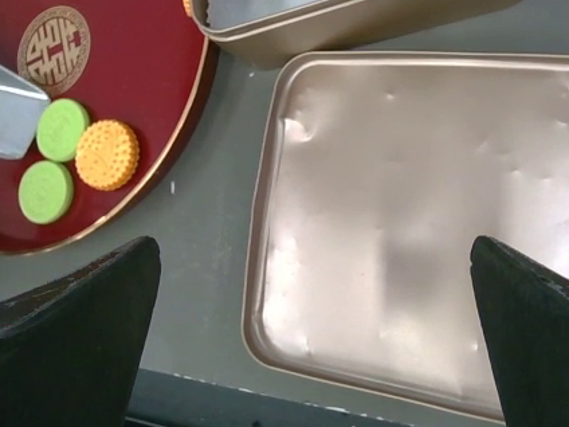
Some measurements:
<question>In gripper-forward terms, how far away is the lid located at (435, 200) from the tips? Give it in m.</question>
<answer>0.10</answer>
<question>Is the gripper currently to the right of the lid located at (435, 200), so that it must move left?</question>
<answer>No</answer>
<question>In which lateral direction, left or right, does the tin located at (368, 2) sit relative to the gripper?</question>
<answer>right</answer>
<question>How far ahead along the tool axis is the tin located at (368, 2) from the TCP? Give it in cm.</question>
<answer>16</answer>
